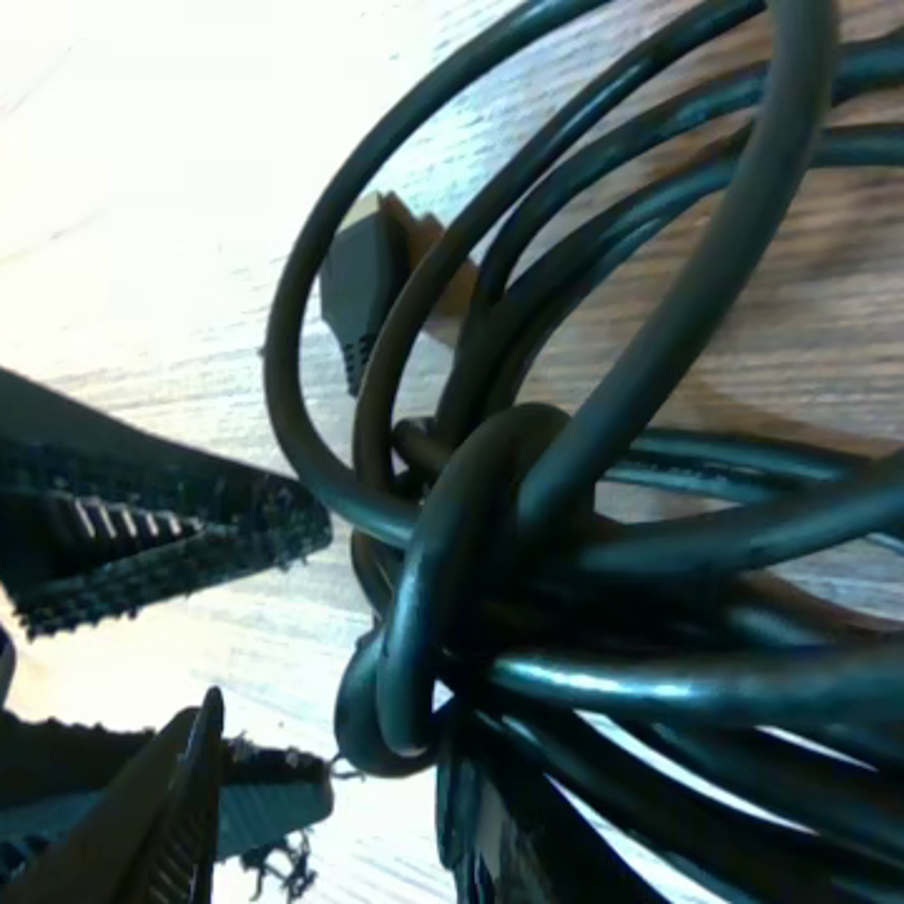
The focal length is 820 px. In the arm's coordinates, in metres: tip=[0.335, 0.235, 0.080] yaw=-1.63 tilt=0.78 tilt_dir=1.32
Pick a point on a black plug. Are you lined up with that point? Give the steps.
Black plug: at (367, 254)
Where the gripper would land if lowered straight down: (346, 744)
Gap right in the picture ≈ -0.062 m (measured in the arm's xy plane; from this camera angle, the point appears right of the landing spot)
Gap up in the picture ≈ 0.050 m
Picture right, in the arm's axes = (cos(yaw), sin(yaw)) = (cos(-1.63), sin(-1.63)) = (-0.059, -0.998)
Picture up, in the arm's axes = (-sin(yaw), cos(yaw)) = (0.998, -0.059)
Move = gap right * picture right + gap up * picture up = -0.062 * (-0.059, -0.998) + 0.050 * (0.998, -0.059) = (0.054, 0.059) m
Target = tip + move = (0.335, 0.235) + (0.054, 0.059) = (0.389, 0.294) m
Distance to move = sqrt(0.054^2 + 0.059^2) = 0.080 m
Lined up (within 0.02 m)? 0.080 >= 0.02, so no
